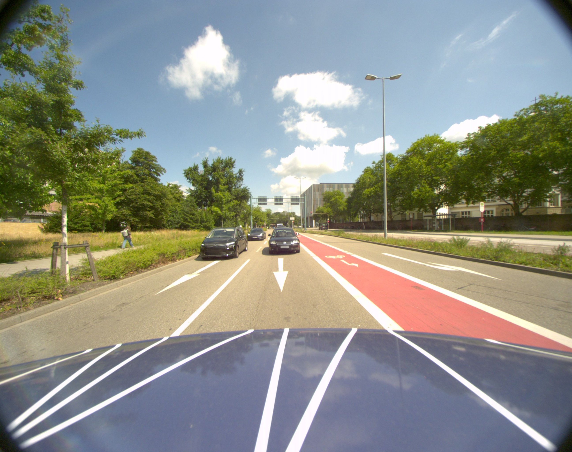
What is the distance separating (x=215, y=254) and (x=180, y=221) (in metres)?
34.4

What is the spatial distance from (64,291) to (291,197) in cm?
3733

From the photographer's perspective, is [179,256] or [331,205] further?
[331,205]

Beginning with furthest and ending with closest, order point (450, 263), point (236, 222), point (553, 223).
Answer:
point (236, 222), point (553, 223), point (450, 263)

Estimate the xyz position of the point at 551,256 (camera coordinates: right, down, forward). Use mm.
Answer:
(7818, 828, 5937)

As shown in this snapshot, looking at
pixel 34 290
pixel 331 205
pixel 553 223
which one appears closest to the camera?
pixel 34 290

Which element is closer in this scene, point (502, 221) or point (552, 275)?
point (552, 275)

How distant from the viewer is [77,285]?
5753 millimetres

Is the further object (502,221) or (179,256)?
(502,221)

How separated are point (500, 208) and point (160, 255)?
247 ft

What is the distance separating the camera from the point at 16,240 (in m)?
15.1

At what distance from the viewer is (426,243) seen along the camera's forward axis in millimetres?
10540

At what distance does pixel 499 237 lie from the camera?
18.4m

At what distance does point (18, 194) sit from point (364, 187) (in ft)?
160

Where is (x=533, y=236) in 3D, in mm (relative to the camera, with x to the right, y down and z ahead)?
(20768, 714, 16907)

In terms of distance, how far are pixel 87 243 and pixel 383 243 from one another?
64.6ft

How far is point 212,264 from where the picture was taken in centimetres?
932

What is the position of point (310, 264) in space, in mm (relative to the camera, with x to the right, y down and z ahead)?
(991, 1521, 8548)

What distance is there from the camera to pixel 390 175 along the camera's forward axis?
4093 centimetres

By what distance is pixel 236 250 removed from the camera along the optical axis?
10109 millimetres

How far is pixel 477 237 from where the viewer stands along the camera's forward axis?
2019cm

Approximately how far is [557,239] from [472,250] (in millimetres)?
13821

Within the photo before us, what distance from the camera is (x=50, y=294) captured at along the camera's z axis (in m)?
4.40
